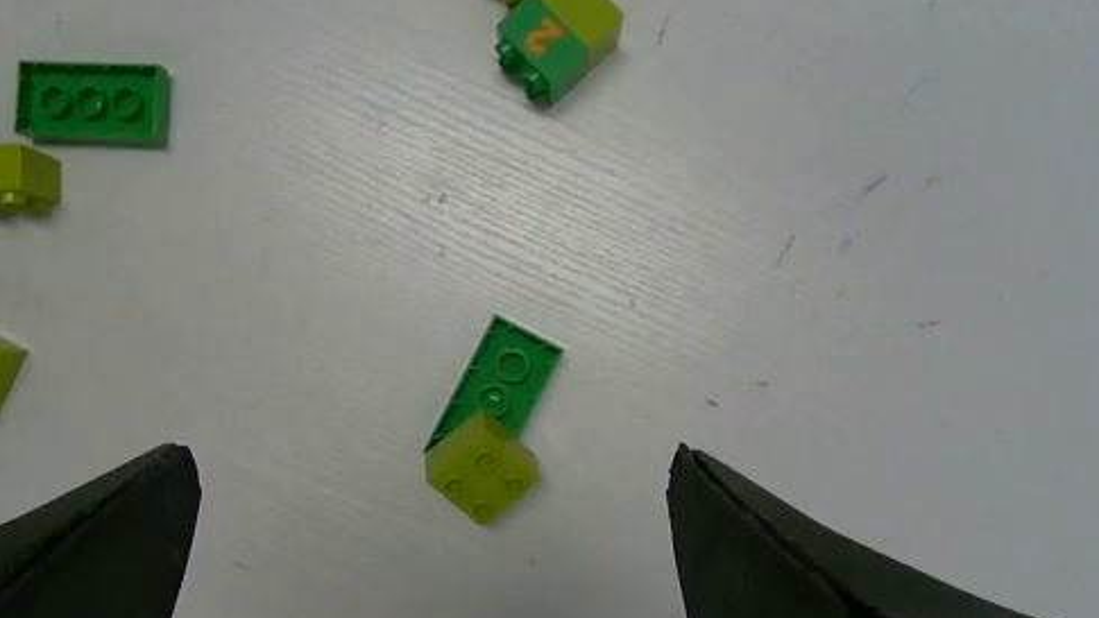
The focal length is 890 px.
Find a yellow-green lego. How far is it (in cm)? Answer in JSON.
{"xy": [481, 467], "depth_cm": 34.1}
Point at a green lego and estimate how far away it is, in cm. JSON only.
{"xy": [69, 105], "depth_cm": 38.1}
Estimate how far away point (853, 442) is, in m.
0.36
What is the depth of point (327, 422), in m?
0.38
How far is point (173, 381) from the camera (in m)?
0.38
